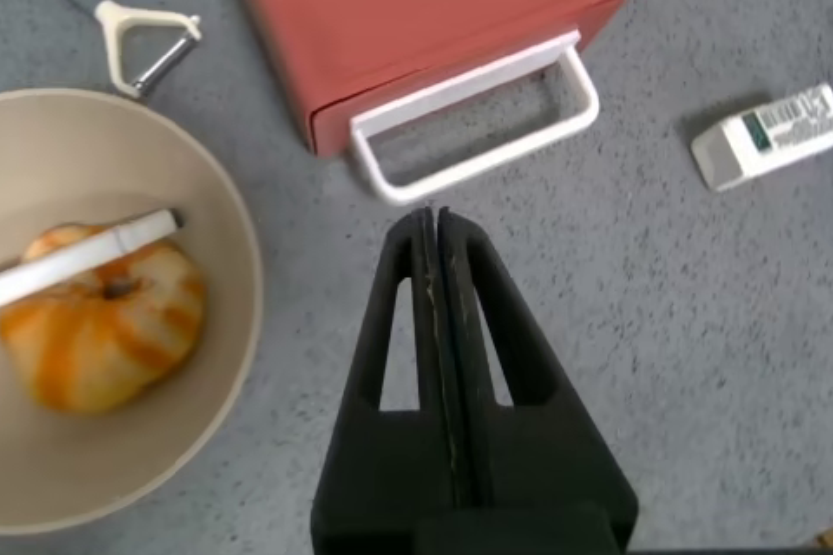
**Question:** the handle at pixel <453, 91>, width
(1) 3.3 in
(2) 2.2 in
**Answer:** (2) 2.2 in

